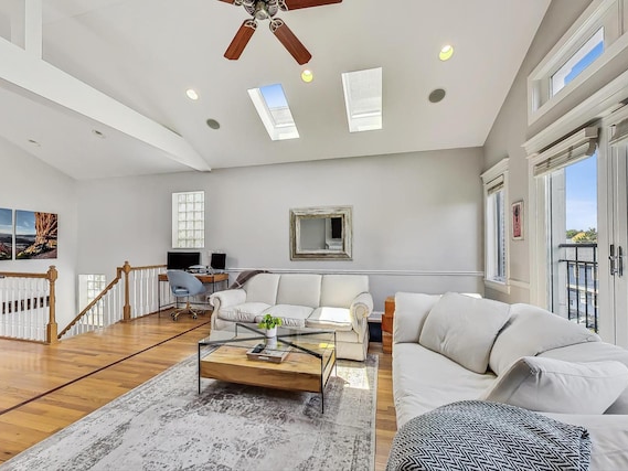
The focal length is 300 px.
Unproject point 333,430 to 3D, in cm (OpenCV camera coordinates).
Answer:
(14, 133, 201)

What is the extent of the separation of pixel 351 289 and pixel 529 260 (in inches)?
78.5

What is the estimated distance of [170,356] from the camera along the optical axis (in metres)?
3.35

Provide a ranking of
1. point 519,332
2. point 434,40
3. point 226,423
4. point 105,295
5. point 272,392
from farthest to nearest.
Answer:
point 105,295 → point 434,40 → point 272,392 → point 226,423 → point 519,332

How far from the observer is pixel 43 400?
2387mm

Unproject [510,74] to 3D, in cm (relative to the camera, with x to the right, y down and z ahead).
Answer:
(225, -184, 335)

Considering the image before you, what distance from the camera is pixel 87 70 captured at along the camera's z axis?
160 inches

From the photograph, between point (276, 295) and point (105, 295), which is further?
point (105, 295)

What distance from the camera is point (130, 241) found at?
6.08 metres

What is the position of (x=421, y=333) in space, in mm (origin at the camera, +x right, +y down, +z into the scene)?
(867, 792, 2378)

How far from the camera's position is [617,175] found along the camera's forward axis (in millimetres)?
2021

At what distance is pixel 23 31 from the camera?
2780 mm

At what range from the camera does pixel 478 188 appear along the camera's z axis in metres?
4.49

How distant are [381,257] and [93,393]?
3880 mm

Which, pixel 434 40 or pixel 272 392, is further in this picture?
pixel 434 40

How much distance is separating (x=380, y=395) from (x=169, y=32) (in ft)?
14.1

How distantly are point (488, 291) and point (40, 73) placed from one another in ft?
19.4

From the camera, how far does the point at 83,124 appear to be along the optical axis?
4.79 m

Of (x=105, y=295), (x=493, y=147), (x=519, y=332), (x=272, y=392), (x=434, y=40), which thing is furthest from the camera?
(x=105, y=295)

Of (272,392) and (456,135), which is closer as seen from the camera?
(272,392)

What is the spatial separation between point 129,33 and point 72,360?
146 inches

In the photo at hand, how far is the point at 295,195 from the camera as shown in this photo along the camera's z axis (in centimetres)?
519

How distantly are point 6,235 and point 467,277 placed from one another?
7.95 m
